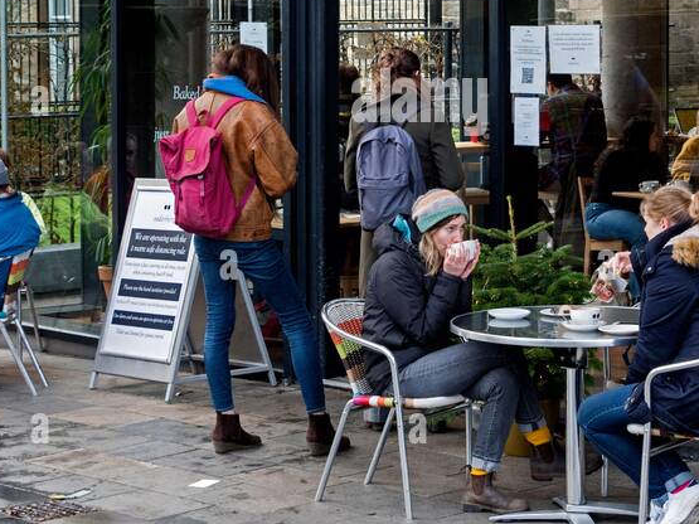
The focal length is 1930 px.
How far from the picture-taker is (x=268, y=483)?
8605 mm

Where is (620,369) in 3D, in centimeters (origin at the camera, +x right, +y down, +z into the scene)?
(133, 53, 944)

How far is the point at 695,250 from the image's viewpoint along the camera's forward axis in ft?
23.1

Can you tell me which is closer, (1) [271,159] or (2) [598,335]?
(2) [598,335]

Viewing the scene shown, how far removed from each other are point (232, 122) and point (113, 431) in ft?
5.73

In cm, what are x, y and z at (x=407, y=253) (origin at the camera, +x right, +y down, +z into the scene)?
(24, -3, 801)

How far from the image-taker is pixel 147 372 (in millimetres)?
10955

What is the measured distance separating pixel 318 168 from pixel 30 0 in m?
3.02

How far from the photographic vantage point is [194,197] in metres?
9.41

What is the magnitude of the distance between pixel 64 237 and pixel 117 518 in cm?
494

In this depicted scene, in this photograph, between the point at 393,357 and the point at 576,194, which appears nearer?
the point at 393,357

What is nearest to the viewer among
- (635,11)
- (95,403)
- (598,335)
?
(598,335)

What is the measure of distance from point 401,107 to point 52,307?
3521 millimetres

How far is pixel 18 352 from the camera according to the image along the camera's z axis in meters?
11.5

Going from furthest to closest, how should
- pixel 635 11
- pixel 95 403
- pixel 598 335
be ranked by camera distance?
pixel 95 403 → pixel 635 11 → pixel 598 335

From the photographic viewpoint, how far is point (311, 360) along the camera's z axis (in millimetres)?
9253

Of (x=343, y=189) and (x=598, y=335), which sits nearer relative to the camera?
(x=598, y=335)

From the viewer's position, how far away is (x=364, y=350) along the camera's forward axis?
8182 millimetres

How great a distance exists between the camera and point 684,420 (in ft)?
23.3

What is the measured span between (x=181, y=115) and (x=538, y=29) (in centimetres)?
186

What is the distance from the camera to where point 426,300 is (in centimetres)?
800

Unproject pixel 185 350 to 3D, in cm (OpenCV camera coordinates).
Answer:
(-94, 51, 1122)

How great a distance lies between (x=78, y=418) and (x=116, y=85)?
8.57ft
